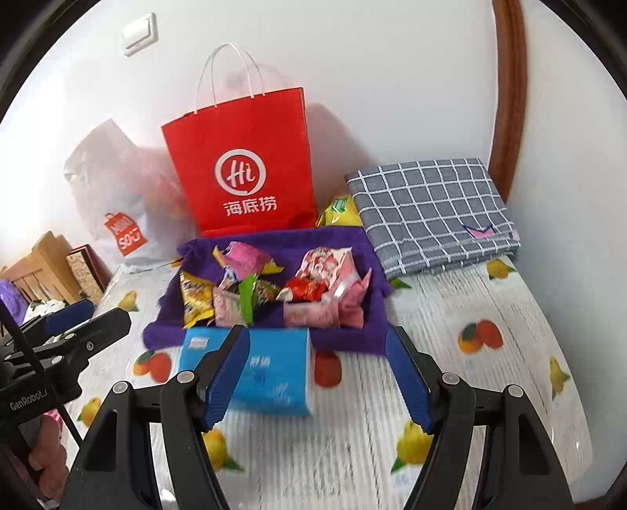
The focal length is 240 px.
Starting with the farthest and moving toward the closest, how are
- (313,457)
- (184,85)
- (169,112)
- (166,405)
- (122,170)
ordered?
(169,112) > (184,85) > (122,170) > (313,457) > (166,405)

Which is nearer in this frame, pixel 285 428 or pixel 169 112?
pixel 285 428

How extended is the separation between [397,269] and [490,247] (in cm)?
20.1

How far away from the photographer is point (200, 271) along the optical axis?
414mm

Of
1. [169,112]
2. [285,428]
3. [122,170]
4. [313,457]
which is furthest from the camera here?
[169,112]

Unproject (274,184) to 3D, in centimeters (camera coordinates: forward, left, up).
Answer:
(36.9, 7.0, 13.2)

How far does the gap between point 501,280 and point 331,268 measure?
0.311 m

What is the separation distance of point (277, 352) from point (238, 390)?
5.9 centimetres

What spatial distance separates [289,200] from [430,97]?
374 millimetres

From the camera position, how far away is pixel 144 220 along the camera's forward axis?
1.142 feet

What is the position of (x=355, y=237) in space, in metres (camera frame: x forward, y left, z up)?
(0.402, -0.062, 0.049)

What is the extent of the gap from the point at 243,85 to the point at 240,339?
0.461 metres

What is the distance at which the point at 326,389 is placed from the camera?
0.261 meters

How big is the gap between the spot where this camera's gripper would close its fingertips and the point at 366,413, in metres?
0.176

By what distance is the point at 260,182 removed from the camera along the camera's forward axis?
1.193 feet

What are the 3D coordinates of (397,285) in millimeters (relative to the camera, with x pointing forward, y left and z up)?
(359, -123, -28)

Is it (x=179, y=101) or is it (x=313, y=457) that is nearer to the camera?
(x=313, y=457)

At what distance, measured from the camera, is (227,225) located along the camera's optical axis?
425 millimetres

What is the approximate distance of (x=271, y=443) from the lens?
0.215 metres

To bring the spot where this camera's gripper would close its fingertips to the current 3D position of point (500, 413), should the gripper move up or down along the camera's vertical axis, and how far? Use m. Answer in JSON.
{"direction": "down", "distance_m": 0.016}

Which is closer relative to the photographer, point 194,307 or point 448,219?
point 194,307

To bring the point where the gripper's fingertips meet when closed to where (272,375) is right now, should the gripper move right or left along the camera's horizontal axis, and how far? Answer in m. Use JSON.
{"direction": "left", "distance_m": 0.047}

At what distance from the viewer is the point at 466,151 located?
45.0 cm

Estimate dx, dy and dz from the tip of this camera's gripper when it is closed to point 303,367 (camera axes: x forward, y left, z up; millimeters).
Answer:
(98, 16, -65)

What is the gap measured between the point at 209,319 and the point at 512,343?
45.2cm

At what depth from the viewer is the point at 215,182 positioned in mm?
356

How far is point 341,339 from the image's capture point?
278 millimetres
